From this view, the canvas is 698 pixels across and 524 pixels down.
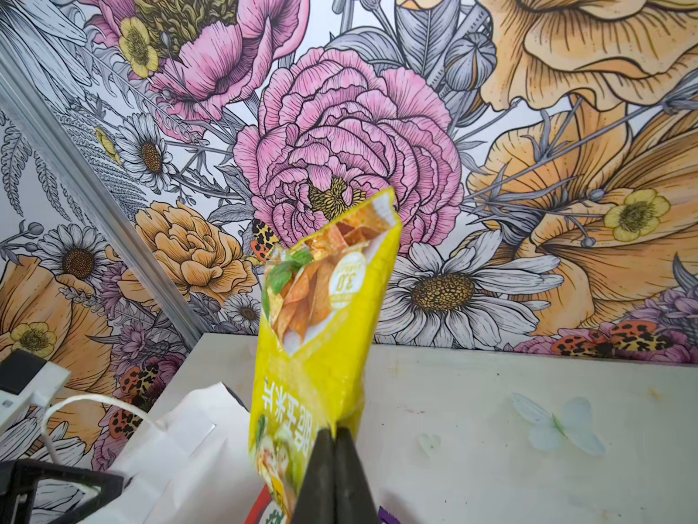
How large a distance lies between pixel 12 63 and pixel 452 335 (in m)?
0.850

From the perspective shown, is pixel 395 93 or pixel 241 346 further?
pixel 241 346

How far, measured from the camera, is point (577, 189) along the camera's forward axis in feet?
1.245

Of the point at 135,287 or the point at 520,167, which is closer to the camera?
the point at 520,167

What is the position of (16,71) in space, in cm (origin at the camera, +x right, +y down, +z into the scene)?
(-52.5, -28.2, 45.0)

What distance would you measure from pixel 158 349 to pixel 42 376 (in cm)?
50.5

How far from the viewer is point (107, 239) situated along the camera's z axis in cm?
58.7

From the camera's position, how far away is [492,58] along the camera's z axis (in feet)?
1.083

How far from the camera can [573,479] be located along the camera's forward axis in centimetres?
38.9

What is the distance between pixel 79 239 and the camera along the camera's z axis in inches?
21.28

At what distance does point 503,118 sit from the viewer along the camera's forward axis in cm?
35.7

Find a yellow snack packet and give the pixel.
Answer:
(321,326)

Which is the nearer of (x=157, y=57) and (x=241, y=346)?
(x=157, y=57)

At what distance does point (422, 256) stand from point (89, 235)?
2.096 feet

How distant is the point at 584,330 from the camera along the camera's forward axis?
1.638 ft

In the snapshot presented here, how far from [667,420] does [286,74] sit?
0.675 metres

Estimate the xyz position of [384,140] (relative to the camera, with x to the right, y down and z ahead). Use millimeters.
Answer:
(46, -148, 399)

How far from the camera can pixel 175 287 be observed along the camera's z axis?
699 mm
